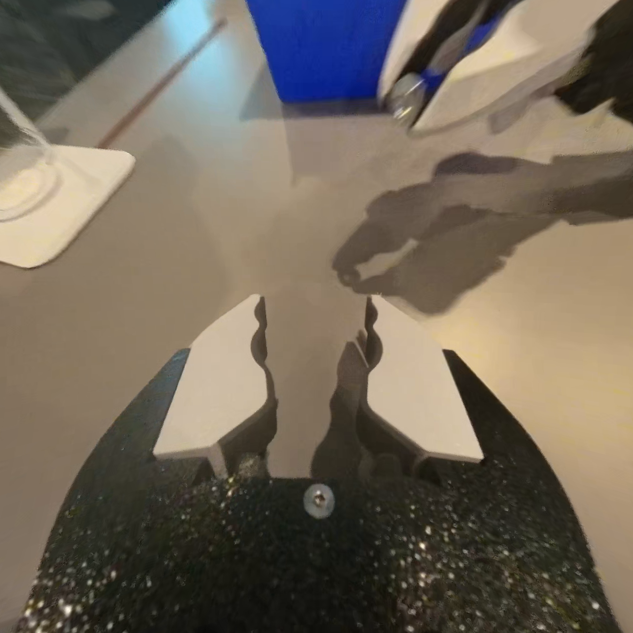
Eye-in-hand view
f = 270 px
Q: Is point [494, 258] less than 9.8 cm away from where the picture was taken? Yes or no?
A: No.
